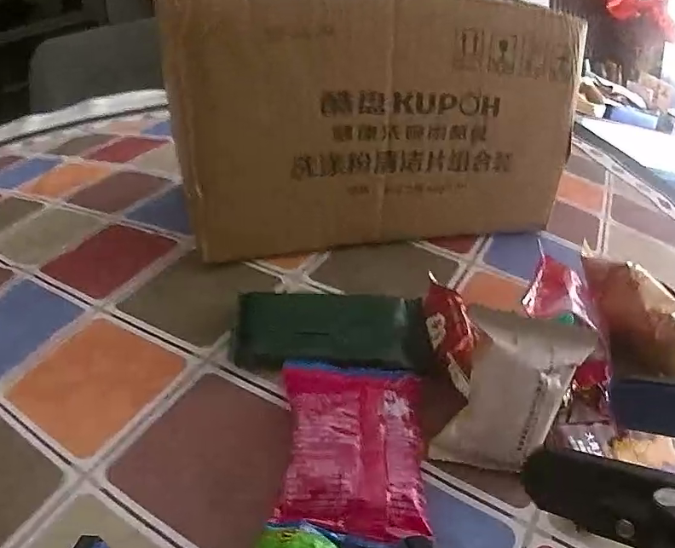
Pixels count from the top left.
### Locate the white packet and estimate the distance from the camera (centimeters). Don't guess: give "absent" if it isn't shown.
<514, 394>, 17 cm

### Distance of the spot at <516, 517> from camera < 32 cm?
yes

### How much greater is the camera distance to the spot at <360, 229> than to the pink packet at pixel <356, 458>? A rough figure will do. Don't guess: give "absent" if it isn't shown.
13 cm

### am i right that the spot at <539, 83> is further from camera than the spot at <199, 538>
yes

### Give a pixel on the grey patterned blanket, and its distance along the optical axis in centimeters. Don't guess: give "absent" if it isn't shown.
absent

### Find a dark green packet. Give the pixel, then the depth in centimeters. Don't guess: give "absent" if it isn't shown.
<326, 330>, 23 cm

